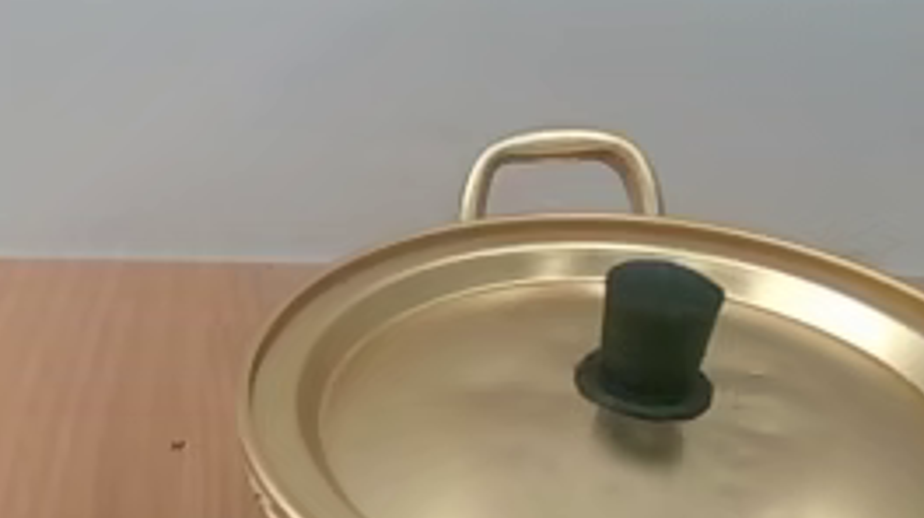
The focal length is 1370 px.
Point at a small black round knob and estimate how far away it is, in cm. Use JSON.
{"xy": [659, 320], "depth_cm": 26.6}
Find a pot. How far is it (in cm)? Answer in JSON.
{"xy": [673, 512], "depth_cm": 25.3}
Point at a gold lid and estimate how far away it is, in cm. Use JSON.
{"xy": [883, 484], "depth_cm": 26.3}
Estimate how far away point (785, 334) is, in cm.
31.5
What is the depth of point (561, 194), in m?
0.480
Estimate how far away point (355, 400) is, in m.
0.295
